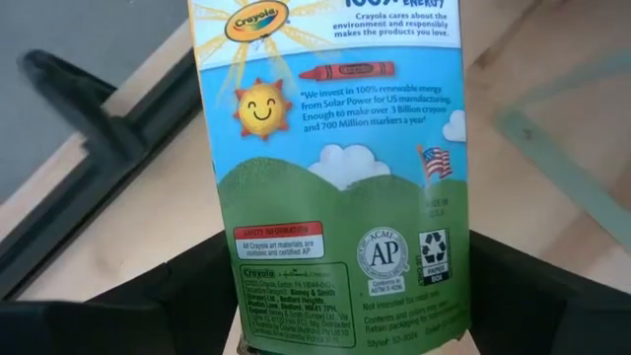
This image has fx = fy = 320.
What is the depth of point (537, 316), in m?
0.06
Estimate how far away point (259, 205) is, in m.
0.08
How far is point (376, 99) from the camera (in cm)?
7.6
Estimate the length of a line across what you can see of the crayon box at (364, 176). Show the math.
Actual size ≈ 6.5 cm
Edge pixels: (216, 179), (467, 174)
Size in pixels = √((467 - 216)² + (179 - 174)²) = 251 px
